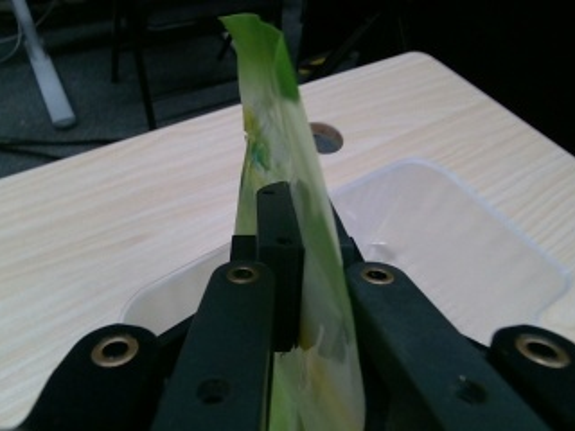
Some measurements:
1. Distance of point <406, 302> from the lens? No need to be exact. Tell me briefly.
Somewhere near 69 mm.
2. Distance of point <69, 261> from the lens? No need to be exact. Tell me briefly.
Somewhere near 291 mm.
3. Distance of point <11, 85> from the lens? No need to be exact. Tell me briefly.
Somewhere near 1334 mm.
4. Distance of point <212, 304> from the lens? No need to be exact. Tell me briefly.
Somewhere near 67 mm.
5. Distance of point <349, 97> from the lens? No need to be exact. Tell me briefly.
Somewhere near 470 mm.
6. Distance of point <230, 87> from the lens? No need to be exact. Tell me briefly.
Somewhere near 1471 mm.
